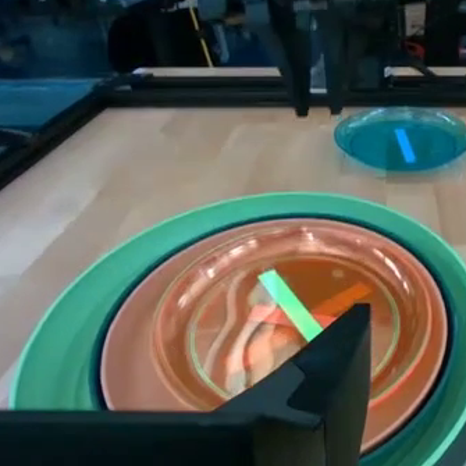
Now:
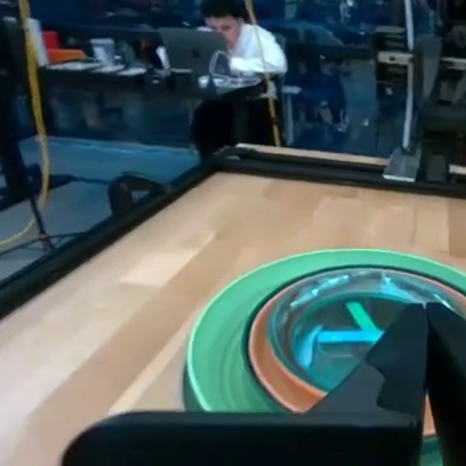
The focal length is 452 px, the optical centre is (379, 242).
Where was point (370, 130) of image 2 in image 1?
hidden
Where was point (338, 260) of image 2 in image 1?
[240, 213]
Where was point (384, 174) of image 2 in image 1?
[310, 87]
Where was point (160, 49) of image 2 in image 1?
out of view
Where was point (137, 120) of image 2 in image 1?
[51, 49]
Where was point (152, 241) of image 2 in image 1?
[11, 213]
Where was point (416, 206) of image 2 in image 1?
[347, 123]
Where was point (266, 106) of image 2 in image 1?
[188, 17]
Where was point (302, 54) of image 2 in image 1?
out of view
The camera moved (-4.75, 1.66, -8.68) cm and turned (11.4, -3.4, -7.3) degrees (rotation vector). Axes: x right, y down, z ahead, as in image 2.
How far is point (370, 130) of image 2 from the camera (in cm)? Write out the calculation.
In image 1: hidden, so can't triangulate
Depth by eye ≈ 335.2 cm
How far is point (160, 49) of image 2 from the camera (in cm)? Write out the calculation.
In image 1: out of view, so can't triangulate
Depth by eye ≈ 206.8 cm
